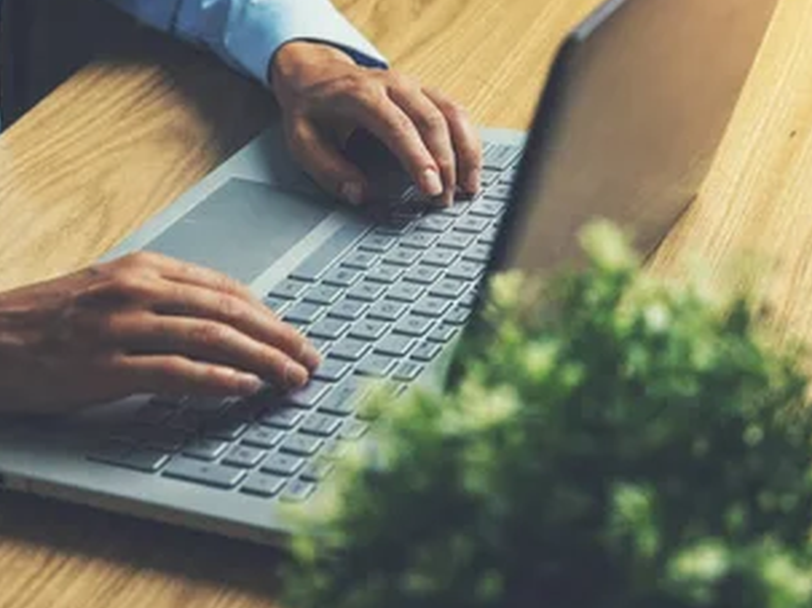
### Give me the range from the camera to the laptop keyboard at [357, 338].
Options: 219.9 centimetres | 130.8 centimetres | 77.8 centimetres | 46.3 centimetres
130.8 centimetres

